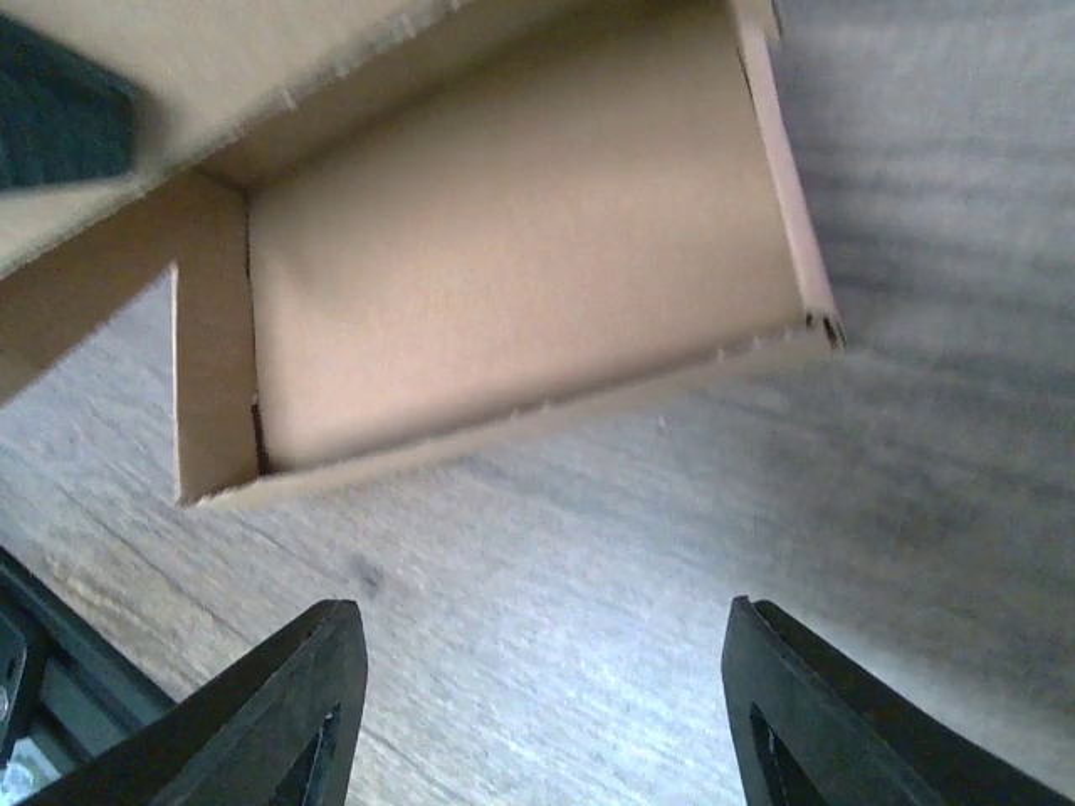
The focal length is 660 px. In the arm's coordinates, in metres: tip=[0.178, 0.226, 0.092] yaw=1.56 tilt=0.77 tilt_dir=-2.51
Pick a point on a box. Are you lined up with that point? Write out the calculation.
Box: pixel (528, 222)
Spot straight below the gripper: (710, 581)
Offset right in the picture: about -0.053 m
Offset up in the picture: about 0.107 m
Picture right, in the arm's axes = (cos(yaw), sin(yaw)) = (cos(1.56), sin(1.56)) = (0.011, 1.000)
Picture up, in the arm's axes = (-sin(yaw), cos(yaw)) = (-1.000, 0.011)
Move = offset right * picture right + offset up * picture up = -0.053 * (0.011, 1.000) + 0.107 * (-1.000, 0.011) = (-0.108, -0.052) m
Goal = tip + move = (0.178, 0.226) + (-0.108, -0.052) = (0.070, 0.174) m
Distance to move = sqrt((-0.108)^2 + (-0.052)^2) = 0.120 m
Lined up (within 0.02 m)? 0.120 >= 0.02, so no
